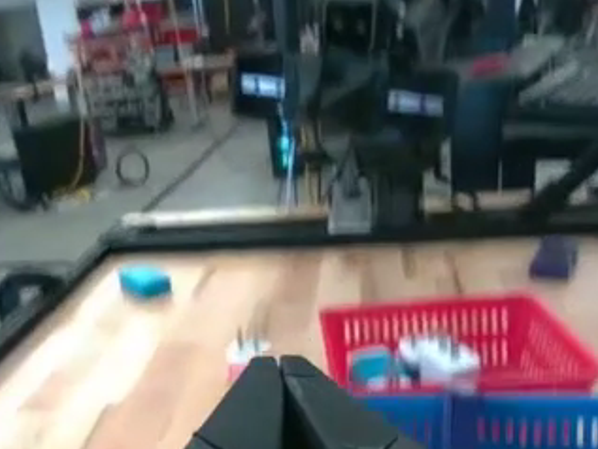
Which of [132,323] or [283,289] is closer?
[132,323]

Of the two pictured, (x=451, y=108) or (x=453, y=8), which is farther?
(x=453, y=8)

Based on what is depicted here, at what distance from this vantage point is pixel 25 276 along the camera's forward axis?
63.1 cm

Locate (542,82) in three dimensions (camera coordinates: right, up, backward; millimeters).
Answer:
(397, 233, -1088)

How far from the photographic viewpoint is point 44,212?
381.7cm

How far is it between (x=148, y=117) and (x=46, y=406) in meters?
4.580

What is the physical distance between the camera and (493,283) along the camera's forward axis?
24.06 inches

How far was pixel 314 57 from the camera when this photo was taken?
50.9 centimetres

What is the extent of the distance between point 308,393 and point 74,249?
332.2 centimetres

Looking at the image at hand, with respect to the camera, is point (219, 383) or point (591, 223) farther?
point (591, 223)

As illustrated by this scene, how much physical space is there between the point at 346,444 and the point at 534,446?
30.6cm

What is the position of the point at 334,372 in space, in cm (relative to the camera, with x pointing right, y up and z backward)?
(2.3, -10.0, -41.1)

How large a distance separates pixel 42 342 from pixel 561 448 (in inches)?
17.33

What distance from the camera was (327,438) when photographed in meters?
0.073

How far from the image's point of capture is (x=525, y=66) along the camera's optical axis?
3.488 feet

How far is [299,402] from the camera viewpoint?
0.085 metres

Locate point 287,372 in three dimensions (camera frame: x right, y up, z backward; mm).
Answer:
(-2, -23, -96)

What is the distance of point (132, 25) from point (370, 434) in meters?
4.936

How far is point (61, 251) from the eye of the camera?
3.158 m

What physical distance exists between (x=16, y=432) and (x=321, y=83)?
1.191 feet

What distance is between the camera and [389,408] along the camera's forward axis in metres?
0.340

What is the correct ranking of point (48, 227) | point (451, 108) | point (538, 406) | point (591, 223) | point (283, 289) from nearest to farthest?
point (538, 406) < point (451, 108) < point (283, 289) < point (591, 223) < point (48, 227)

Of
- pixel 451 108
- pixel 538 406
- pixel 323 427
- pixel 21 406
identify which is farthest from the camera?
pixel 451 108
